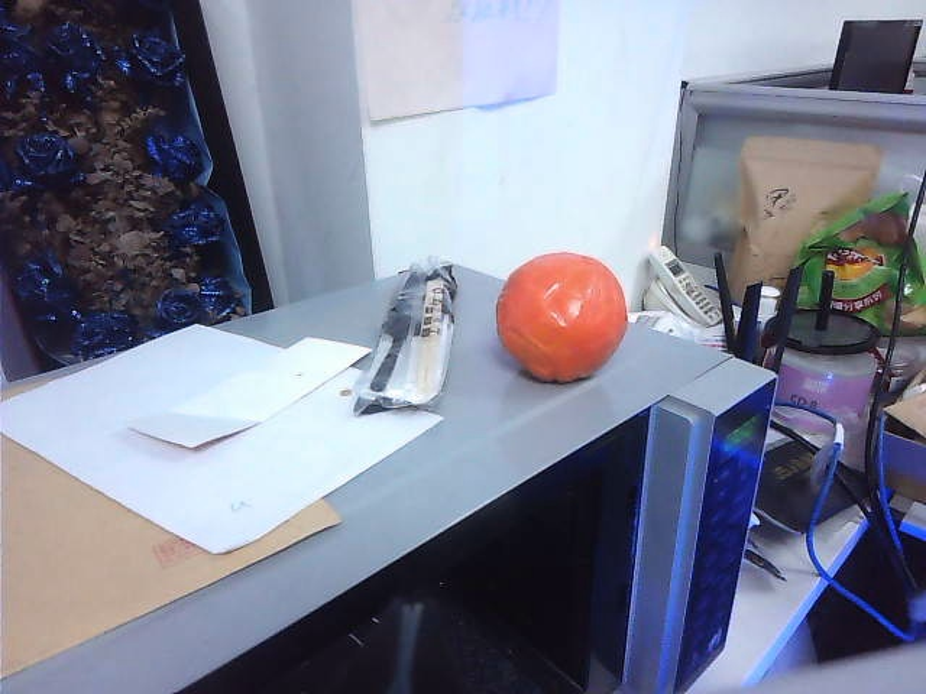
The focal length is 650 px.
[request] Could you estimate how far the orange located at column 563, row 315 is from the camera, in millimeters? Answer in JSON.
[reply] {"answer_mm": 352}
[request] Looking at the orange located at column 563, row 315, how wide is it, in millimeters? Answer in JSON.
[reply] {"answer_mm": 73}
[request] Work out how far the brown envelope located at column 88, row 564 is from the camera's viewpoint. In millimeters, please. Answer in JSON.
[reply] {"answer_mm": 255}
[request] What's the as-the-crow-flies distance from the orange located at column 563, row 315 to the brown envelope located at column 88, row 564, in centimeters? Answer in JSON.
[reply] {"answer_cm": 24.1}
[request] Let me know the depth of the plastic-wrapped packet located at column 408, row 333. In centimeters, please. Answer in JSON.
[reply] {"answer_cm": 42.9}
